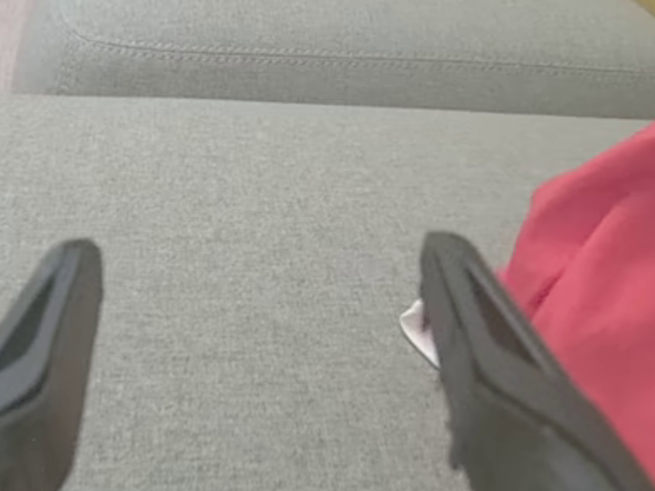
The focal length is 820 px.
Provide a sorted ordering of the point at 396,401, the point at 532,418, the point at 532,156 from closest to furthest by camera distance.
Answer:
1. the point at 532,418
2. the point at 396,401
3. the point at 532,156

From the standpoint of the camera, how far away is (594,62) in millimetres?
651

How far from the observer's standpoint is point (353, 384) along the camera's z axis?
25.9 centimetres

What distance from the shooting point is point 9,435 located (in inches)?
2.97

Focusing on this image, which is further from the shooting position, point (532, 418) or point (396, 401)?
point (396, 401)

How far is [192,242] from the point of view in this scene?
306mm

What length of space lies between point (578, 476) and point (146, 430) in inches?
7.03

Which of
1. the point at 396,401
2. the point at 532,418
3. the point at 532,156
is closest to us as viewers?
the point at 532,418

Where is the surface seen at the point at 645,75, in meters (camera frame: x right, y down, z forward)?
(0.254, -0.137, 0.669)

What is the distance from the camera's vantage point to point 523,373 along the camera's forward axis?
8.5 centimetres

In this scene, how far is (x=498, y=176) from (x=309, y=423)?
185 mm

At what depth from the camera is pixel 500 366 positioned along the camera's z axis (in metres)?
0.09

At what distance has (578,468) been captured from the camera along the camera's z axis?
75 millimetres

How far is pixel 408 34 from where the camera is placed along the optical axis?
2.022ft

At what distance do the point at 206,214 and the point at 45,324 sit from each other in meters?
0.24

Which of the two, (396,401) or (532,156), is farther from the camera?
(532,156)

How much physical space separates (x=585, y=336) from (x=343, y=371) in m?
0.08

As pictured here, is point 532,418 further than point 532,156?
No

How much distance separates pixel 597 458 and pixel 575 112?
2.000ft

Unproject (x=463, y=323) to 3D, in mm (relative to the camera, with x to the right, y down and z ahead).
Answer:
(15, 8, 92)

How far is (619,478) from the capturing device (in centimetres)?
7.3

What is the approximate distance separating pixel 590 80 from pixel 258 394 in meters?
0.49

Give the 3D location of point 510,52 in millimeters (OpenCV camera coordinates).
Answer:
(139, -149, 632)
